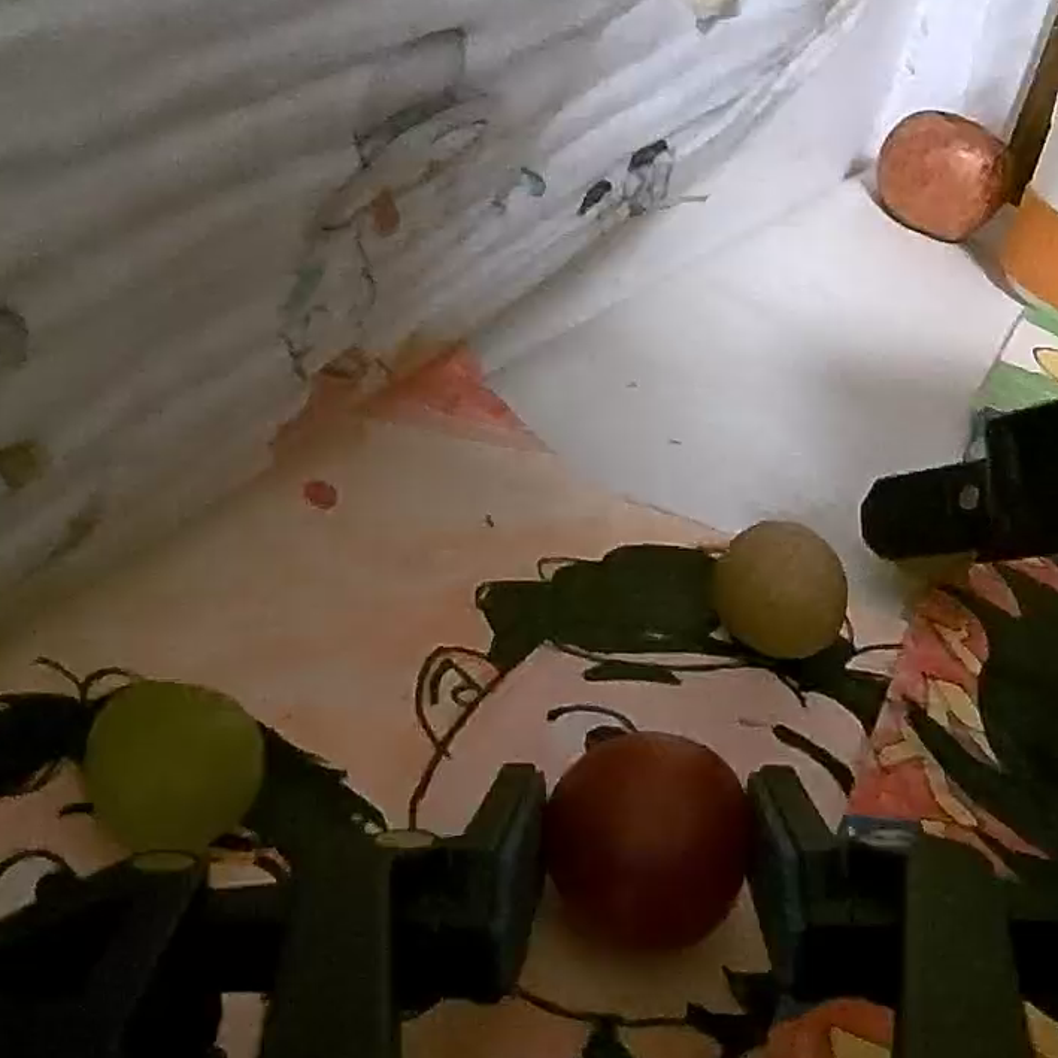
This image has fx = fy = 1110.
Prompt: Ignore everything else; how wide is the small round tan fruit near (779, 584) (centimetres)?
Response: 2.8 centimetres

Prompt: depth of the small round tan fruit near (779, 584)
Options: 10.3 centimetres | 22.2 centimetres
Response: 22.2 centimetres

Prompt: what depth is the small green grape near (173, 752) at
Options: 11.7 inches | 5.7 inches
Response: 5.7 inches

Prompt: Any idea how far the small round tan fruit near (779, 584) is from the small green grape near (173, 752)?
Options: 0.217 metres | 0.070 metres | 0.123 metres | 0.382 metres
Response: 0.123 metres

